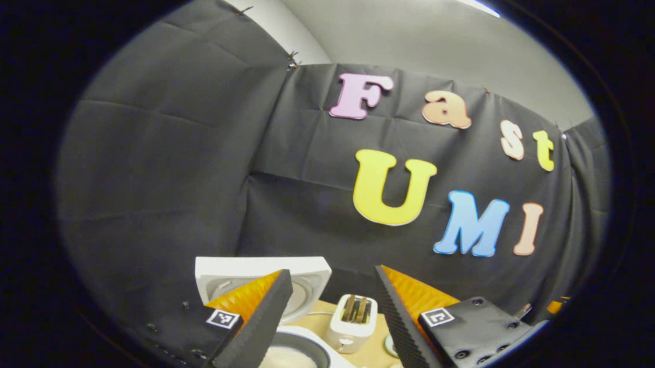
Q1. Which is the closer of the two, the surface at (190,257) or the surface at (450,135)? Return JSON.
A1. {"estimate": "surface at (190,257)"}

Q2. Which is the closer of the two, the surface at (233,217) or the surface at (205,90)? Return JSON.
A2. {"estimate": "surface at (205,90)"}

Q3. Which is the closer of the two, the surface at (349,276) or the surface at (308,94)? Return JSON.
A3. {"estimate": "surface at (349,276)"}

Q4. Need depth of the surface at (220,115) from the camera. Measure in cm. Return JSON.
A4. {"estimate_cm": 67.3}

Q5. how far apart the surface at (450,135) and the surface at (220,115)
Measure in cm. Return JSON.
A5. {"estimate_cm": 106.7}

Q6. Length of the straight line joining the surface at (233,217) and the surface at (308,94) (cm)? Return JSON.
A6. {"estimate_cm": 85.2}

